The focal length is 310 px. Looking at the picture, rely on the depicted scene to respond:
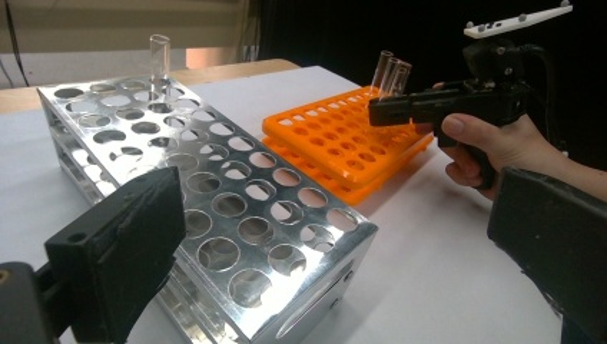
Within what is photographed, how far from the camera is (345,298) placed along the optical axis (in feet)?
0.74

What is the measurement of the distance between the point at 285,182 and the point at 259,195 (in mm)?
23

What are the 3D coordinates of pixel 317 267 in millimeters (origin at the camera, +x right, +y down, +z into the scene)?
(7, 47, 153)

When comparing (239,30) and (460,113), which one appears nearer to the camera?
(460,113)

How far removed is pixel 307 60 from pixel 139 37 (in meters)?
0.80

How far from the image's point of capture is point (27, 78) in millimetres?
1293

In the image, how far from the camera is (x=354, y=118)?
0.37 meters

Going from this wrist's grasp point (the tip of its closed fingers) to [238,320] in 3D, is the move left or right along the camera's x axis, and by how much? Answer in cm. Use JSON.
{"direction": "left", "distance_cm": 3.6}

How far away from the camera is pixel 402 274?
256 mm

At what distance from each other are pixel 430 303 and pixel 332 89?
41.6 cm

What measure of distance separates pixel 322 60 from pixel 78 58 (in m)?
1.12

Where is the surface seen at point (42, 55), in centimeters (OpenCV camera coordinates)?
(-109.3, -48.9, 129.1)

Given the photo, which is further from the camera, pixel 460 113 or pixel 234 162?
pixel 460 113

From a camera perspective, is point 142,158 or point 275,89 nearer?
point 142,158

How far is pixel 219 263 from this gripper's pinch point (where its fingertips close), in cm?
6.9

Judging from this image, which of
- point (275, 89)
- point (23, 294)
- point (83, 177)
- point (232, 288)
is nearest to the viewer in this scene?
point (23, 294)

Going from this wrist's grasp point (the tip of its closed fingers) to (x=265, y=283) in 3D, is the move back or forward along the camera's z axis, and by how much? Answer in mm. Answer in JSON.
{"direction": "forward", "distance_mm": 27}

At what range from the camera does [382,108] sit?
0.31m

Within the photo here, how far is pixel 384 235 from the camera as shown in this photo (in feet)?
0.95

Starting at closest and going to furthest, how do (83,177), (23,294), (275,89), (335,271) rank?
(23,294) < (335,271) < (83,177) < (275,89)

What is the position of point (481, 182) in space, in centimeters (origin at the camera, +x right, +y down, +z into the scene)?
(18.6, 1.1, 32.2)

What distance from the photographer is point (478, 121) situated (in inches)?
10.75

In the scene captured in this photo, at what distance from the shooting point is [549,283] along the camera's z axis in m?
0.07

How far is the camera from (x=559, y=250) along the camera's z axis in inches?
2.76

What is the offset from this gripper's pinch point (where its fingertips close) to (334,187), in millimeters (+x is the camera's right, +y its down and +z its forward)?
(20, 12, 182)

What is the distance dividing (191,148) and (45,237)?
0.12 m
